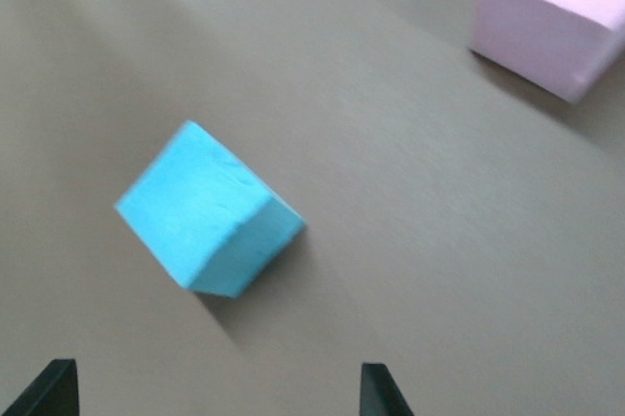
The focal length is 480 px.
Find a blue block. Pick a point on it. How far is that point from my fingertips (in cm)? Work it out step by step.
Where the fingertips would meet: pixel (223, 373), depth ≈ 16.4 cm
Blue block: pixel (204, 214), depth ≈ 22.9 cm
Forward = object depth − fingertip depth = 22.9 − 16.4 = 6.5 cm
Right of the fingertips ≈ -1.3 cm
Down from the fingertips ≈ -5.2 cm
Distance = √(forward² + right² + down²) = √(6.5² + (-1.3)² + (-5.2)²) = 8.4 cm
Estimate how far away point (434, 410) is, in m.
0.223
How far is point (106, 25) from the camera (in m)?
0.373
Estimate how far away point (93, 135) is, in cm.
34.9
